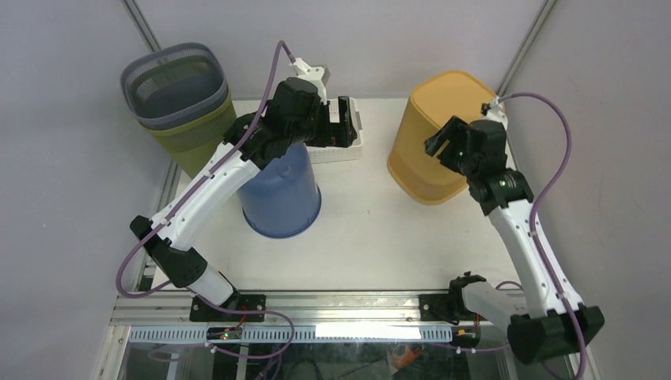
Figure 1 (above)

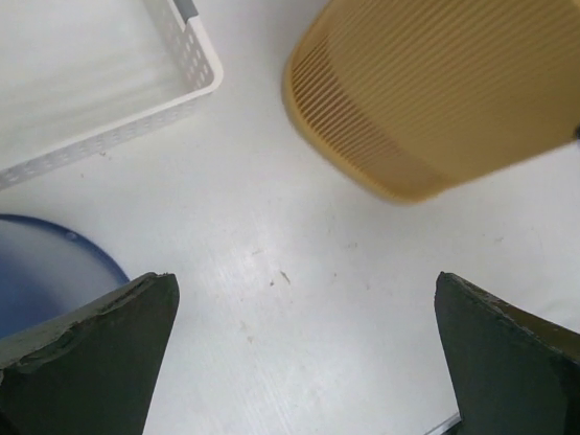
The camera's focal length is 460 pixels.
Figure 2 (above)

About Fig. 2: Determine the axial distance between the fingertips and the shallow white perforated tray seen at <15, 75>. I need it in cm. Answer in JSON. {"estimate_cm": 29.7}
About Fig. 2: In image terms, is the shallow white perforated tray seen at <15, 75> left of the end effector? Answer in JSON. {"estimate": true}
